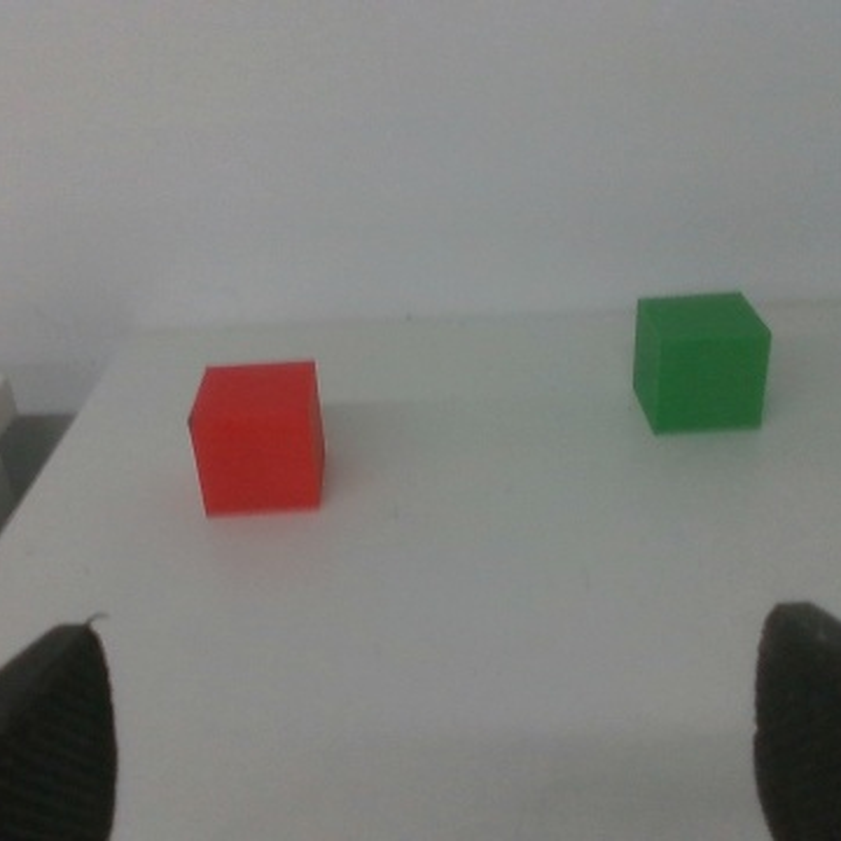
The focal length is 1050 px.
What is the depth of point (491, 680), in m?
0.363
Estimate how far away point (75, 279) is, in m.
0.633
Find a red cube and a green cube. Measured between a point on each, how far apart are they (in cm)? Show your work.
Red cube: at (255, 407), depth ≈ 44.3 cm
Green cube: at (704, 342), depth ≈ 47.4 cm
Gap across the image ≈ 19.9 cm
Depth gap = 47.4 - 44.3 = 3.1 cm
Straight-line distance = √(gap across the image² + depth gap²) = √(19.9² + 3.1²) = 20.1 cm
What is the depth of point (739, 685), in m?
0.355
